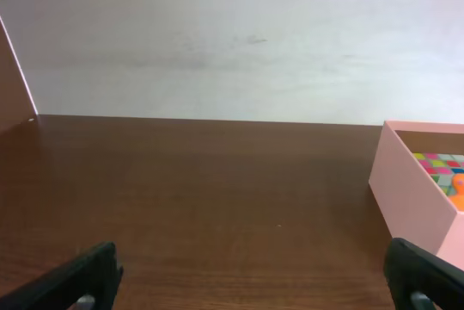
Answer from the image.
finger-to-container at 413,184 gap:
25 cm
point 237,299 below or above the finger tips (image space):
below
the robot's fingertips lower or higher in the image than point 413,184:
lower
